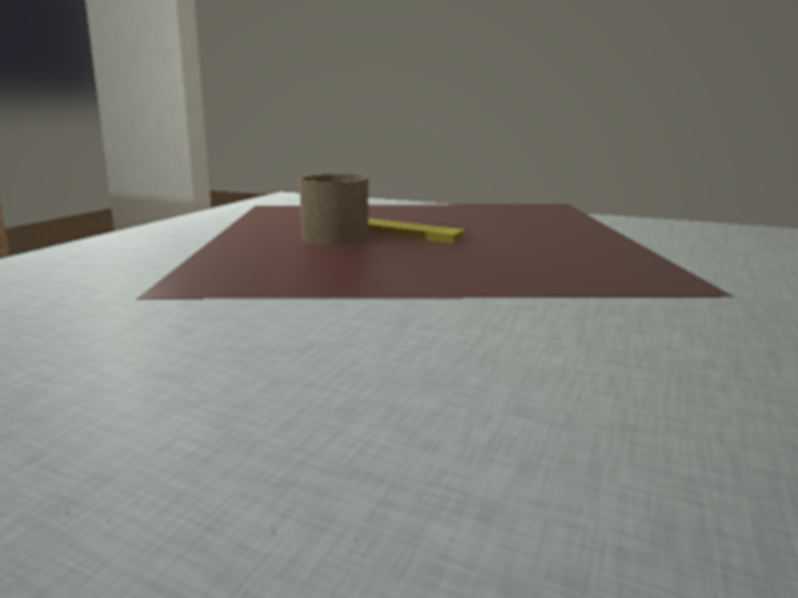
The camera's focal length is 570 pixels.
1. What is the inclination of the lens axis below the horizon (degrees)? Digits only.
19
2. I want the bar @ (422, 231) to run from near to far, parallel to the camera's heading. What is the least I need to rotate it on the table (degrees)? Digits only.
59
